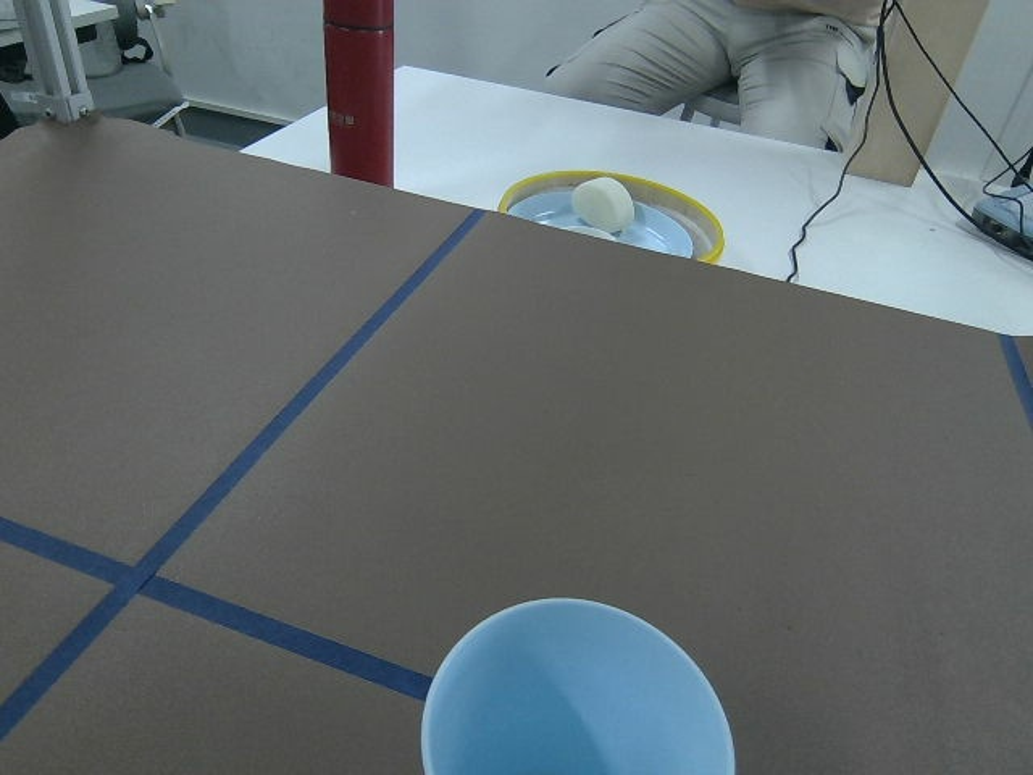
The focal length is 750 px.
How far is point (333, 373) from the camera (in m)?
0.43
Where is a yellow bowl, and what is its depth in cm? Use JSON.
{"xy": [672, 202], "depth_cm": 78.2}
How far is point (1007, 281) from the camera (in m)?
0.84
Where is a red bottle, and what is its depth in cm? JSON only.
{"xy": [357, 25], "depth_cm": 66.1}
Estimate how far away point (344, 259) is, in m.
0.53
